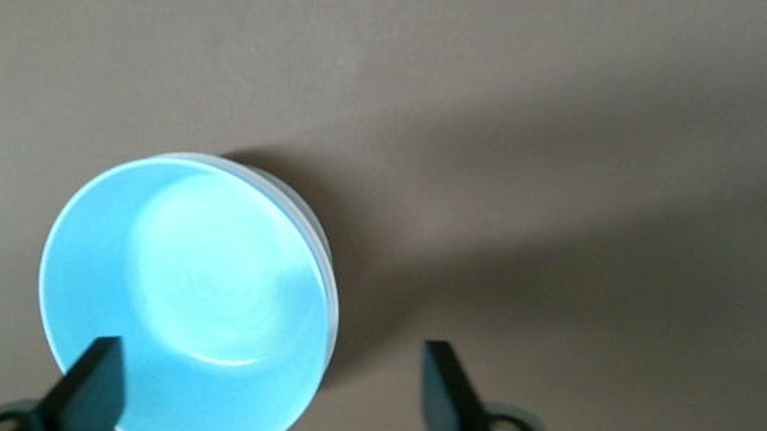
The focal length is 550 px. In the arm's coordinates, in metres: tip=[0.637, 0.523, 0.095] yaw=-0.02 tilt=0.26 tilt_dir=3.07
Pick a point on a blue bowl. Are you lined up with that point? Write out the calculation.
Blue bowl: at (189, 256)
Where the gripper would land: (325, 287)
Offset right in the picture ≈ -0.068 m
Offset up in the picture ≈ 0.004 m
Picture right, in the arm's axes = (cos(yaw), sin(yaw)) = (cos(-0.02), sin(-0.02)) = (1.000, -0.020)
Picture up, in the arm's axes = (-sin(yaw), cos(yaw)) = (0.020, 1.000)
Move = offset right · picture right + offset up · picture up = -0.068 · (1.000, -0.020) + 0.004 · (0.020, 1.000) = (-0.068, 0.005) m
Goal = tip + move = (0.637, 0.523) + (-0.068, 0.005) = (0.569, 0.528) m
Length of the move = √((-0.068)² + 0.005²) = 0.068 m
Lined up (within 0.02 m)? 0.068 ≥ 0.02, so no
